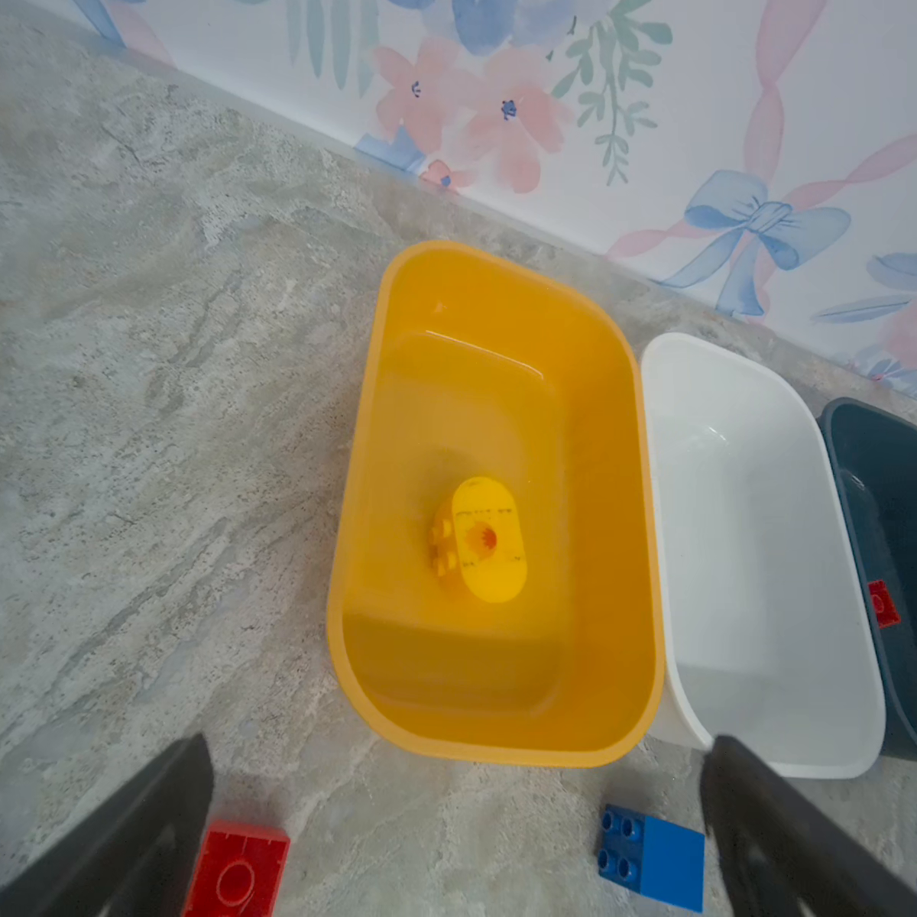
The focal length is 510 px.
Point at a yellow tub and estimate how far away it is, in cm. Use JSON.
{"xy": [500, 390], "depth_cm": 34.7}
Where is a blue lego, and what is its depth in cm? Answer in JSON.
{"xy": [652, 854], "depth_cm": 25.0}
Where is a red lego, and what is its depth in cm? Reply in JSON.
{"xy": [240, 864], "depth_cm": 19.5}
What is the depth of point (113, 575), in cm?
23.0
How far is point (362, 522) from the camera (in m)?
0.28
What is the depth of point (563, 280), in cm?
41.9
